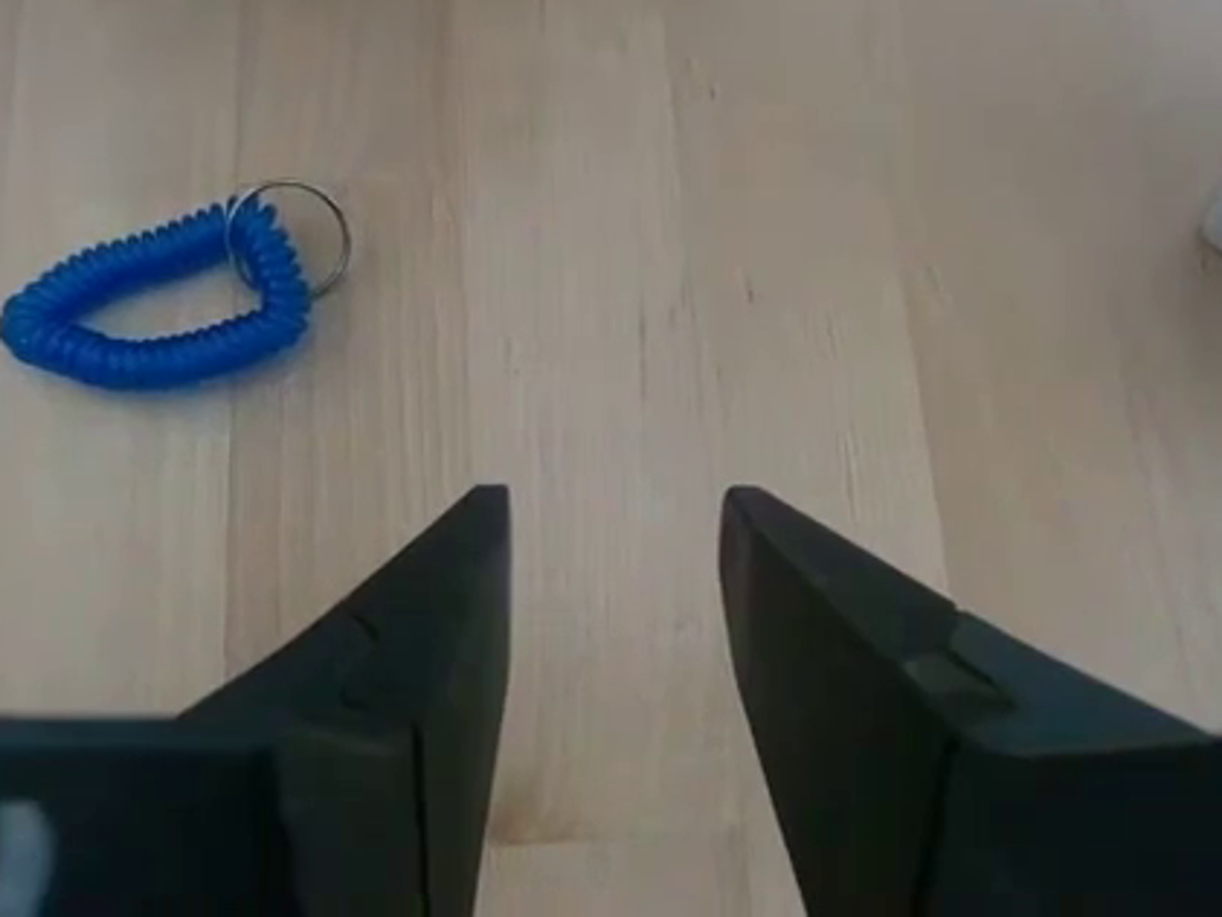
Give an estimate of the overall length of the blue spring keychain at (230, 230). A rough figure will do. about 7 cm
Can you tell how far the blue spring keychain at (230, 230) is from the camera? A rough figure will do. about 19 cm
